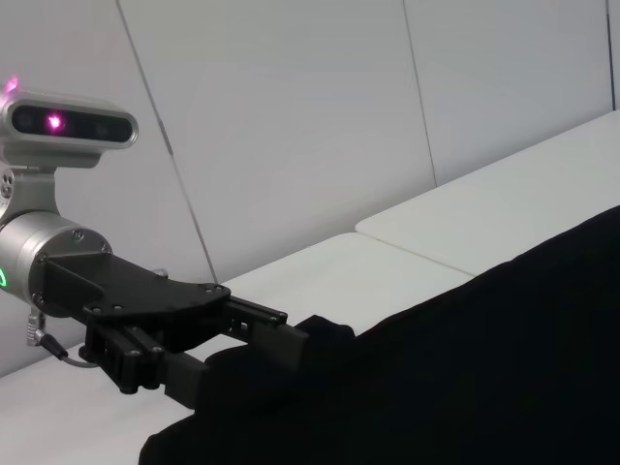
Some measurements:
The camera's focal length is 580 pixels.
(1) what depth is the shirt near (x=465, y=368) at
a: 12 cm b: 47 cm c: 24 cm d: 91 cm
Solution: b: 47 cm
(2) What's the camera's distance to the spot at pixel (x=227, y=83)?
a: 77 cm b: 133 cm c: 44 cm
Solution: a: 77 cm
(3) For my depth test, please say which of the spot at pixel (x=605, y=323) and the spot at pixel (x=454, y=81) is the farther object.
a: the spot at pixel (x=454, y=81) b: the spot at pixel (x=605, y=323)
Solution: a: the spot at pixel (x=454, y=81)
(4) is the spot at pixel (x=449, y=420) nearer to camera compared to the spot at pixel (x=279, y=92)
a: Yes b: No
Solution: a: Yes
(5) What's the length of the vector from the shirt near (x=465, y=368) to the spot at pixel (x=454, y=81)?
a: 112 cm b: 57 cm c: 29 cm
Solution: b: 57 cm
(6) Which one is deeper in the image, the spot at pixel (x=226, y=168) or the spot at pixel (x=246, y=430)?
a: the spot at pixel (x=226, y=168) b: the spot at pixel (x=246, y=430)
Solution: a: the spot at pixel (x=226, y=168)
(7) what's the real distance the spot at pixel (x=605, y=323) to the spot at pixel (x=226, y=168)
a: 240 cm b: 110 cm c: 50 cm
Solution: c: 50 cm
